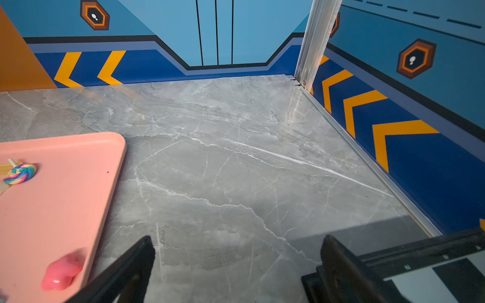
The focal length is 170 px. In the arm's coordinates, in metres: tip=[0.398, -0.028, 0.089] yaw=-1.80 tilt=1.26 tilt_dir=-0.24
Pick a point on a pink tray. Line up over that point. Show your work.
Pink tray: at (53, 208)
Spot straight below the gripper: (235, 278)
Error right in the image ≈ -0.191 m
Error up in the image ≈ 0.051 m
Image right, in the arm's axes = (cos(yaw), sin(yaw)) = (cos(-1.80), sin(-1.80)) = (-0.227, -0.974)
Image up, in the arm's axes = (-sin(yaw), cos(yaw)) = (0.974, -0.227)
Move = error right × image right + error up × image up = -0.191 × (-0.227, -0.974) + 0.051 × (0.974, -0.227) = (0.093, 0.174) m
Goal = tip + move = (0.398, -0.028) + (0.093, 0.174) = (0.491, 0.146) m
Distance to move = √(0.093² + 0.174²) = 0.197 m
Lined up before the move (within 0.02 m)? 0.197 ≥ 0.02, so no
